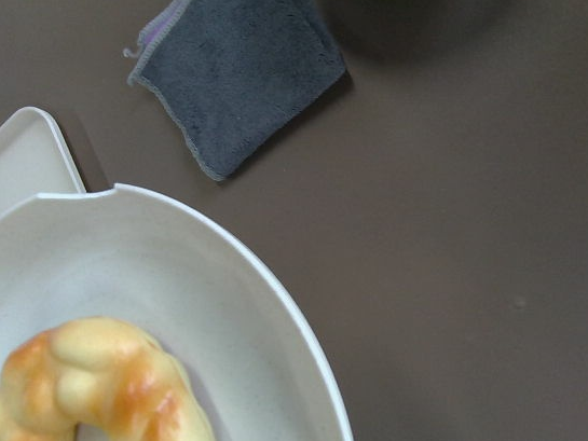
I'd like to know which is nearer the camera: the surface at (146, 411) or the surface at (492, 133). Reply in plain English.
The surface at (146, 411), I think.
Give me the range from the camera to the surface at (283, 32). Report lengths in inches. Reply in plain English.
Approximately 13.0 in.
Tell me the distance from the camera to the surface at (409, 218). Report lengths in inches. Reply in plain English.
I'd estimate 11.9 in.
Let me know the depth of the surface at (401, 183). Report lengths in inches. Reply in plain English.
Depth: 11.9 in.
